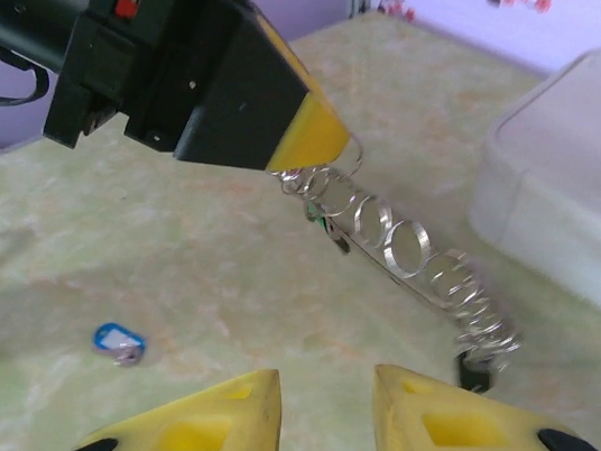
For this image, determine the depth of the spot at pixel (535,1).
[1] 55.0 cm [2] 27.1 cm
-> 1
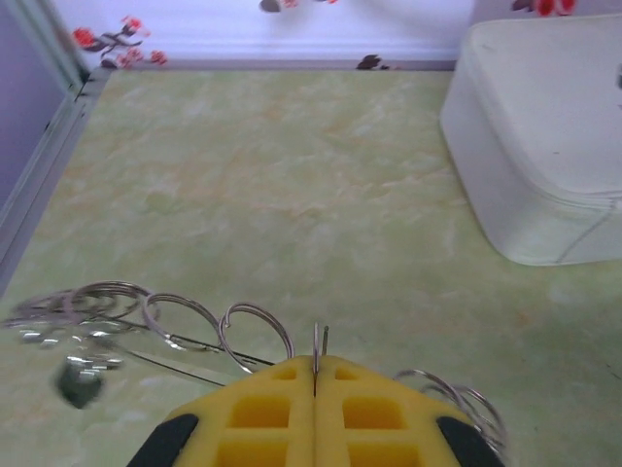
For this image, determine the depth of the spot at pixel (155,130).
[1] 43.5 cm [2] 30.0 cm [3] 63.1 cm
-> 1
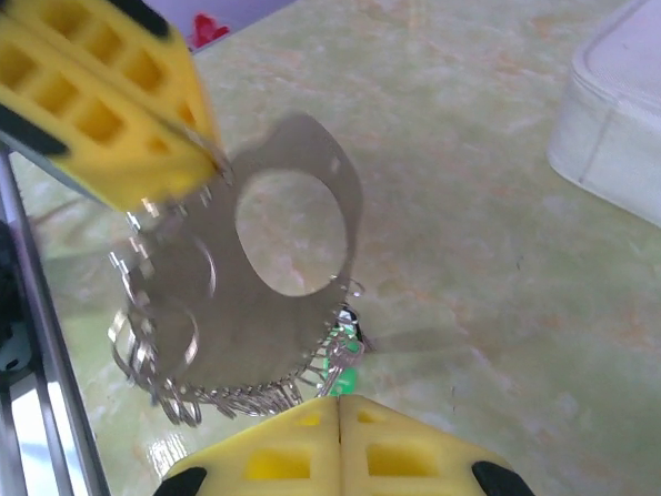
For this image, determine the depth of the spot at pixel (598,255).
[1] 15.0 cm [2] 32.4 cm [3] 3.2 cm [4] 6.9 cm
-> 2
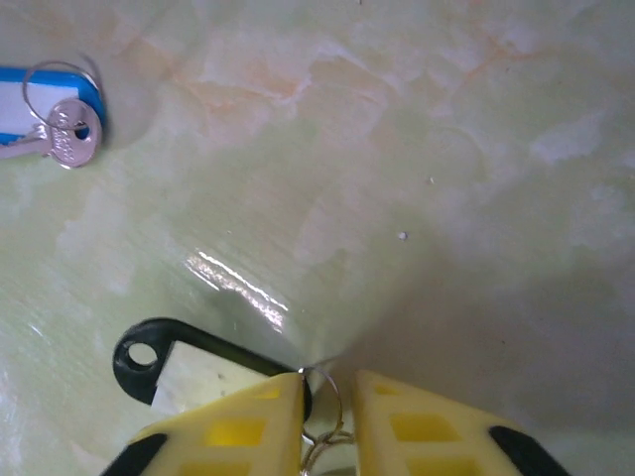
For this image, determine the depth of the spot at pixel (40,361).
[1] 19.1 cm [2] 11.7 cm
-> 2
